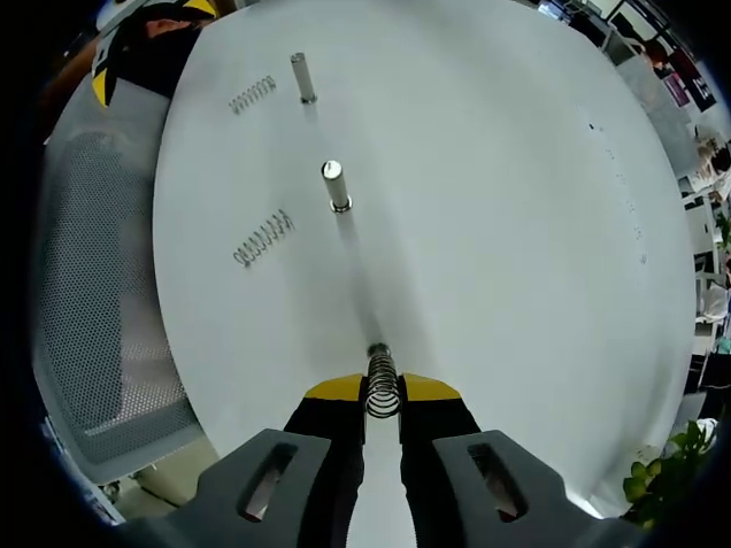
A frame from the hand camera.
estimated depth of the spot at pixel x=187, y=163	0.185 m.
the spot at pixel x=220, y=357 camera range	0.170 m.
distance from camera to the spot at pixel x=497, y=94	0.190 m.
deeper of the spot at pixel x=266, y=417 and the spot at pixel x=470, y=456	The spot at pixel x=266, y=417.
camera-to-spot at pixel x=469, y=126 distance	0.185 m.
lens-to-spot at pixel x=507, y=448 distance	0.046 m.
